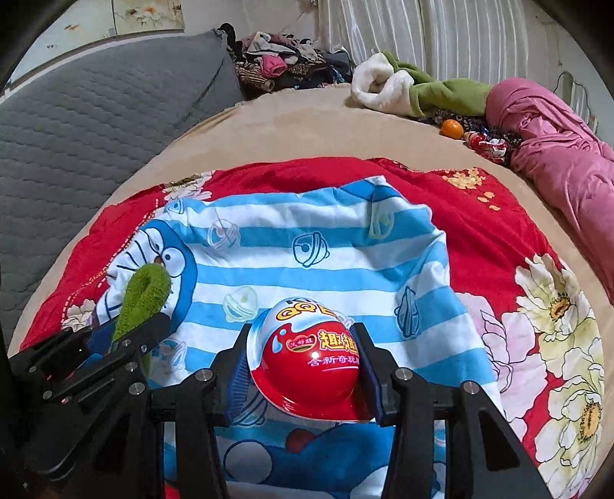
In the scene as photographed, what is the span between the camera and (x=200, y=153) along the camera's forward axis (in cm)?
50.6

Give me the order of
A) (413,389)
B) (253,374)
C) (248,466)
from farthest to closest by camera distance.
(248,466), (253,374), (413,389)

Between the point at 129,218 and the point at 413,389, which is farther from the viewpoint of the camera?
the point at 129,218

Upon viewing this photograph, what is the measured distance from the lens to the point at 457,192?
23.2cm

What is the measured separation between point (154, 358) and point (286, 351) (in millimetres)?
167

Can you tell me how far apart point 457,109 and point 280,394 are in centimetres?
73.9

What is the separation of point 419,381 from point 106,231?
0.497 metres

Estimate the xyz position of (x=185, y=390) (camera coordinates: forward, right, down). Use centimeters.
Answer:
(6.4, -3.9, 4.0)

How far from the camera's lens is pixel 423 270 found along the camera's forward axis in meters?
0.154

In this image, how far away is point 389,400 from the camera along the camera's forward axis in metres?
0.063

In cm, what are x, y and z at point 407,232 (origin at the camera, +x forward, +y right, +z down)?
(16.9, 7.9, -2.8)

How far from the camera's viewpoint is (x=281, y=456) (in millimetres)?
119

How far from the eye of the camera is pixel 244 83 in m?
1.134

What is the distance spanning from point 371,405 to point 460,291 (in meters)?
0.165

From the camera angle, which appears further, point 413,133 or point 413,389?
point 413,133

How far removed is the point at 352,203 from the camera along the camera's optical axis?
202mm

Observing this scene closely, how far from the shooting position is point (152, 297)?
0.141 metres

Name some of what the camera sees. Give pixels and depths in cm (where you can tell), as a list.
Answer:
- pink blanket (557,154)
- white-green plush (403,88): 52.3 cm
- grey quilted pillow (96,115)
- red floral sheet (480,223): 19.7 cm
- red-and-white toy egg (307,357): 8.2 cm
- tan bed (299,127): 54.0 cm
